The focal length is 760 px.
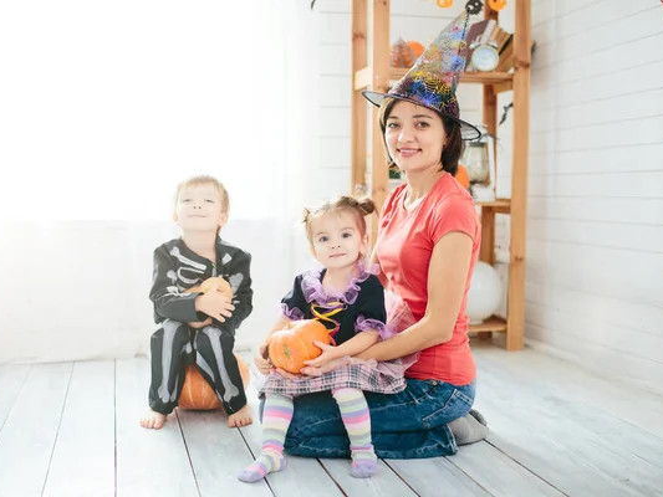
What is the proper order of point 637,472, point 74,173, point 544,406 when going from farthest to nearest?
1. point 74,173
2. point 544,406
3. point 637,472

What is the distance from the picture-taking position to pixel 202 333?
8.02ft

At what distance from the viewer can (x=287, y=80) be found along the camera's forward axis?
3.46 m

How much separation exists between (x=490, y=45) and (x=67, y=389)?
2.31 metres

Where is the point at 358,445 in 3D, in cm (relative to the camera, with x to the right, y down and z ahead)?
(7, 53, 207)

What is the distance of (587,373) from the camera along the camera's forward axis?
3090mm

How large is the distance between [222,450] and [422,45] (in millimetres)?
2230

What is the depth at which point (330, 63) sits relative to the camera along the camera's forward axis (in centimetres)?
367

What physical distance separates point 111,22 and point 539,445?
240 centimetres

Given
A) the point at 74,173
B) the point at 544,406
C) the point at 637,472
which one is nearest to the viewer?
the point at 637,472

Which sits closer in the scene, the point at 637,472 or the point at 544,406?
the point at 637,472

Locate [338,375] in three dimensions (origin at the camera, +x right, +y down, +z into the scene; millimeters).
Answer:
(20, 346, 2073)

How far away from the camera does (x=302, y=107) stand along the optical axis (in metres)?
3.45

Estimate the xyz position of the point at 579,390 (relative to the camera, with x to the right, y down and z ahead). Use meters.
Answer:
(0.91, 0.53, 2.84)

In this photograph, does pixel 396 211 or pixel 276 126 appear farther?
pixel 276 126

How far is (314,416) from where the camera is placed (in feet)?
6.99

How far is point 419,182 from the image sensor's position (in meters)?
2.30

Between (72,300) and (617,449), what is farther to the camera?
(72,300)

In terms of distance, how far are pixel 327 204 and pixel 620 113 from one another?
1508 mm

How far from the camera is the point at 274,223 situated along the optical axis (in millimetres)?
3502

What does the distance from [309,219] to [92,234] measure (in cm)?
157

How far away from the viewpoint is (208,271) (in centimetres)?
252

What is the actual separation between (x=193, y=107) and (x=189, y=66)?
179mm
